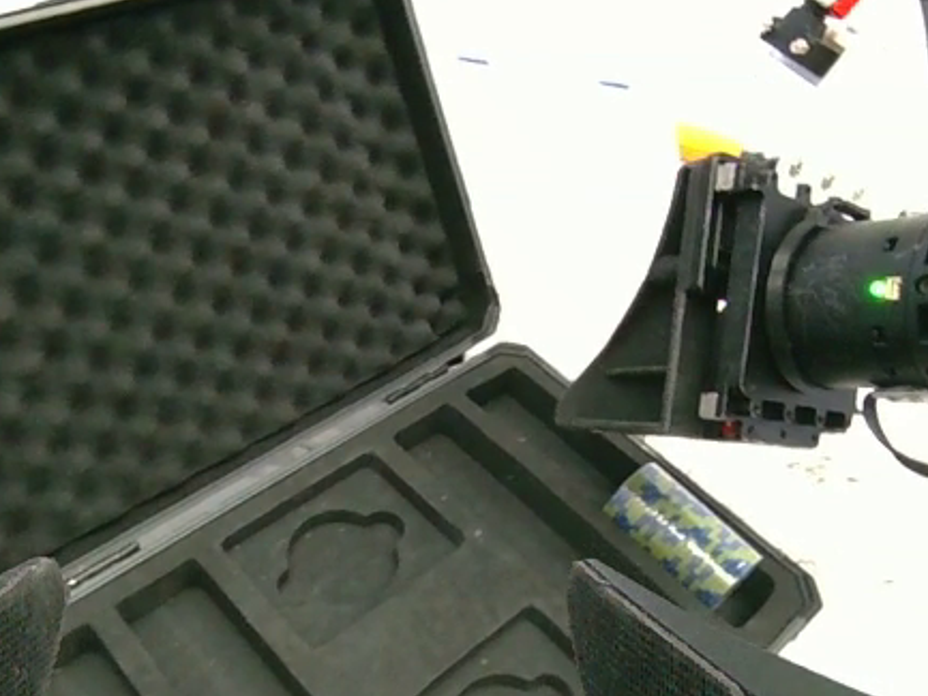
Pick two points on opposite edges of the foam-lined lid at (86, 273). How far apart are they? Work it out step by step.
True size ~ 20.7 cm
Opposite edges: (11, 15), (157, 512)
Apparent size = sqrt((157 - 11)**2 + (512 - 15)**2) = 518 px
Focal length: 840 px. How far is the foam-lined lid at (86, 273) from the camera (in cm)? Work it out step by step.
Distance = focal length * true size / apparent size = 840 * 20.7 / 518 = 33.6 cm
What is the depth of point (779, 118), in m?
0.685
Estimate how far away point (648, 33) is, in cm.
65.0
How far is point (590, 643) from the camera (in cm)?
13.9
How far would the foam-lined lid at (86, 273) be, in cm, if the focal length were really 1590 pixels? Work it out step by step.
Distance = focal length * true size / apparent size = 1590 * 20.7 / 518 = 63.5 cm
